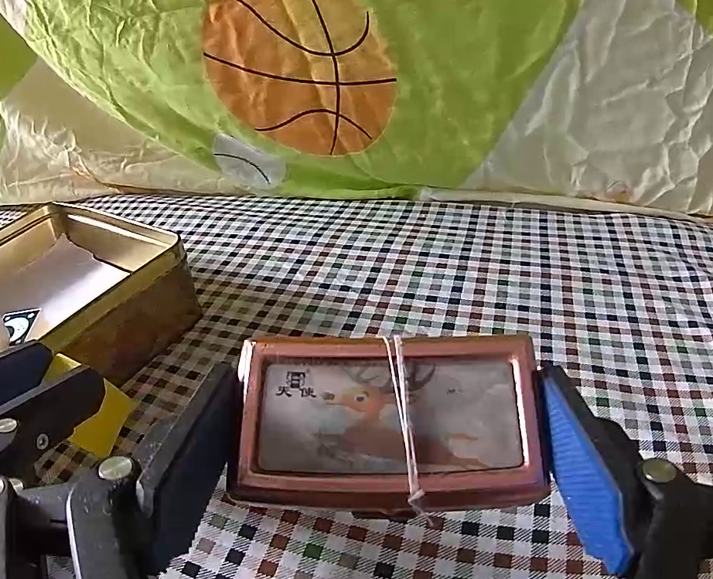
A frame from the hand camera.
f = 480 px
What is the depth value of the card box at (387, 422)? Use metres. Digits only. 0.104
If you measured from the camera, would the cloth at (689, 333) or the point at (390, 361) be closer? point at (390, 361)
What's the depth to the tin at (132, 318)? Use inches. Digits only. 9.3
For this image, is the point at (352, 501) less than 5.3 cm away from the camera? no
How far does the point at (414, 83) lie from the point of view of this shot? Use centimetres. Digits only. 32.2
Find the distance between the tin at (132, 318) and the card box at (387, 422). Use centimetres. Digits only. 18.5
